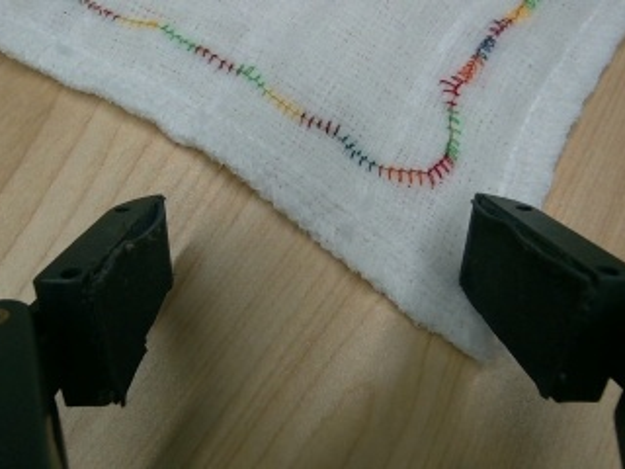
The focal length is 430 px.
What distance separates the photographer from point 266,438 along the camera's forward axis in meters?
0.091

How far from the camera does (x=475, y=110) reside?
0.125 m

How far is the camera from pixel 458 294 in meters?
0.105

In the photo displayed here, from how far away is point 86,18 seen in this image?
0.127 metres

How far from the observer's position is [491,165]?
0.119m

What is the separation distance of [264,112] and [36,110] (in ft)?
0.212

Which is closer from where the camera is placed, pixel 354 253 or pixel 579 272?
pixel 579 272

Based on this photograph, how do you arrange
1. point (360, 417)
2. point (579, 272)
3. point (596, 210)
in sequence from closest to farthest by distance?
point (579, 272) → point (360, 417) → point (596, 210)

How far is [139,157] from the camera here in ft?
0.368

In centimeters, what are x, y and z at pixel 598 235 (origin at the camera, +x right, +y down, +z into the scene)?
(7.4, 0.0, 11.3)

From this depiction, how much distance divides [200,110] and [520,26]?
0.340 feet

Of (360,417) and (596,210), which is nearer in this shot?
(360,417)

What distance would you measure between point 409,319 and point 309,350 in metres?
0.025

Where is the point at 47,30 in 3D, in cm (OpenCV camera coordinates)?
(-8.1, -6.2, 12.4)

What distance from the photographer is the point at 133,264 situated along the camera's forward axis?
0.075m

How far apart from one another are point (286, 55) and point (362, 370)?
0.092 m

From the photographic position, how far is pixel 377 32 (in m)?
0.132

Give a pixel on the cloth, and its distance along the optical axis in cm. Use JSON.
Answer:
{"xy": [344, 79], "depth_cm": 12.5}
